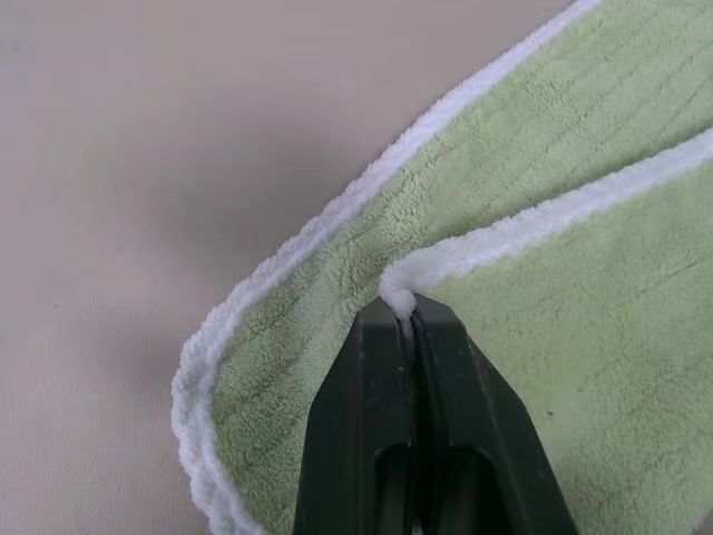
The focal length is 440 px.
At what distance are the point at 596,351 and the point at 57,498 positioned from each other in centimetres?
12.6

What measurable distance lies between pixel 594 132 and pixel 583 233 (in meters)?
0.051

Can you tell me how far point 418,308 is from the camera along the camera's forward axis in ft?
0.273

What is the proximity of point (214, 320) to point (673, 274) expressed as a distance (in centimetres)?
11.6

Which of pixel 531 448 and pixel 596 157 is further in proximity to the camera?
pixel 596 157

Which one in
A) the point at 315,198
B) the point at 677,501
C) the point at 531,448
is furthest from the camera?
the point at 315,198

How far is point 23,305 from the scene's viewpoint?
0.111 meters

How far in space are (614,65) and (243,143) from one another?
0.133 meters

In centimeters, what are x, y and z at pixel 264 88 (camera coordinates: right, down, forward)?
(-3.0, -6.0, 14.4)

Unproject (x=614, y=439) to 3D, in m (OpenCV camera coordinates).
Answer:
(0.056, 0.037, 0.094)

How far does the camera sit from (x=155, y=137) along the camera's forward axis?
13.4cm

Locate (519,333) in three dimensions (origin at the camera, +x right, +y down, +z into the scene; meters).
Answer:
(0.038, 0.015, 0.101)

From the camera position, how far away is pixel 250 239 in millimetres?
121

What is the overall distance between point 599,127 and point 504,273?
0.075 meters

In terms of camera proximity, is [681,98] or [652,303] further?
[681,98]

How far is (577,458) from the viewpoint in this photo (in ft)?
0.303

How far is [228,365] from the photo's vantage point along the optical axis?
0.333ft

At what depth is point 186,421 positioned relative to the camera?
100mm

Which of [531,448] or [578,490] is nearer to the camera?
[531,448]

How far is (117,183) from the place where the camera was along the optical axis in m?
0.127

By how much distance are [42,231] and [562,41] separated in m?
0.180

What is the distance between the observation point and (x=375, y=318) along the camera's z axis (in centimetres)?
8.1

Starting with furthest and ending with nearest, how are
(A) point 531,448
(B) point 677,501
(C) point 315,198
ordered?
(C) point 315,198 → (B) point 677,501 → (A) point 531,448
